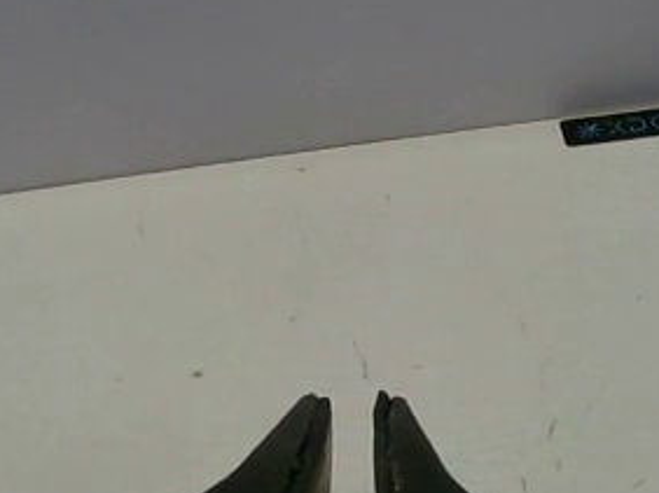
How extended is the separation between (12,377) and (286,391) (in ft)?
0.647

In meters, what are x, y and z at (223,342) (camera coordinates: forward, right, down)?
(0.626, -0.071, 0.066)

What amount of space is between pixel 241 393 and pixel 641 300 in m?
0.266

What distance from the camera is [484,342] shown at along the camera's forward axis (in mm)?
583

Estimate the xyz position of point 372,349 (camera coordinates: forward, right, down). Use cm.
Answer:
(59.7, 2.9, 6.8)

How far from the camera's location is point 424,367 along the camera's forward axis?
0.578 metres

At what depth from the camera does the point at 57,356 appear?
64.5 centimetres

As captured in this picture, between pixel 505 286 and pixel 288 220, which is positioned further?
pixel 288 220

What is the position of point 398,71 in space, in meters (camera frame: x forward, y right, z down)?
(0.701, 0.053, -0.131)

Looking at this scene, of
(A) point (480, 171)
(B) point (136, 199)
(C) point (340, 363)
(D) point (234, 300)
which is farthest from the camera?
(B) point (136, 199)

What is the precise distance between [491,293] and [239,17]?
0.875ft

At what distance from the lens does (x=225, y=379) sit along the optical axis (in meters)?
0.603

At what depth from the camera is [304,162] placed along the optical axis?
0.746 metres

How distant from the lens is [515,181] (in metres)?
0.686

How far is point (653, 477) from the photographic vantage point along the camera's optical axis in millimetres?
493

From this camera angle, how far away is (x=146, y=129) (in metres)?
0.742

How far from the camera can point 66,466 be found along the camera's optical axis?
57.7cm

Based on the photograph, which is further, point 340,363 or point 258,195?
point 258,195

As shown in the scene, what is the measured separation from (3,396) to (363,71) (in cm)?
34.7

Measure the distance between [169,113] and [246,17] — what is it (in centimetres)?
10.6

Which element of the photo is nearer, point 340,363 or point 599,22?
point 340,363

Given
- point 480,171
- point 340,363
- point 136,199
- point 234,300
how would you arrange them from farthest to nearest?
point 136,199
point 480,171
point 234,300
point 340,363

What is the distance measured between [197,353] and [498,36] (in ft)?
1.040
